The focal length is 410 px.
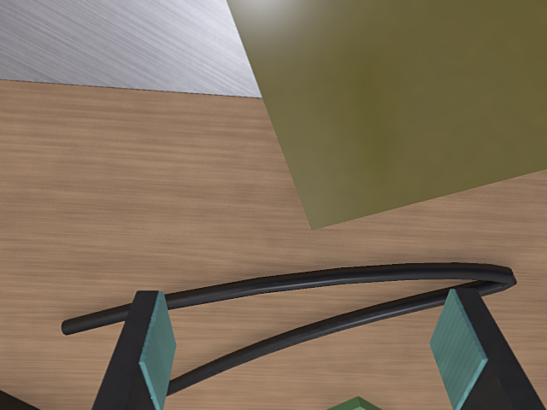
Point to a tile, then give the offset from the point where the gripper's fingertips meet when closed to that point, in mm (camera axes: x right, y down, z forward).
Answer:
[398, 96], offset (27, -61, 4)

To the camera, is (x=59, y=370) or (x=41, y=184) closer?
(x=41, y=184)

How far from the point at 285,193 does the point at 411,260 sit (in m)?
0.06

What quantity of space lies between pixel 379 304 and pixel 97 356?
0.14 m

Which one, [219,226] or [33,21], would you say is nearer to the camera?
[33,21]

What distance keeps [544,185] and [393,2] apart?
0.09 metres

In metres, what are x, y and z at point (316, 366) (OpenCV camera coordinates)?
(0.022, 0.084, 0.212)

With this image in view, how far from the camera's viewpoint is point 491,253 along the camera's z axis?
16.3cm

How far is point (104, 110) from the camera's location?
0.12 meters

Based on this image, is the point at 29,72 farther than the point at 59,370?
No

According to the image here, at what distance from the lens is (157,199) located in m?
0.14

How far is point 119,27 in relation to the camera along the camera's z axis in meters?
0.11

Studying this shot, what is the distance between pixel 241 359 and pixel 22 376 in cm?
11.6

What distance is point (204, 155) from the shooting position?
130 millimetres

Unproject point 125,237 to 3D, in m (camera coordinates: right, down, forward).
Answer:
(-0.055, 0.012, 0.152)

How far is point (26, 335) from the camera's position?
0.19m

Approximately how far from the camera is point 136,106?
119mm

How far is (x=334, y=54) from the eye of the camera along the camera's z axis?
0.11 meters
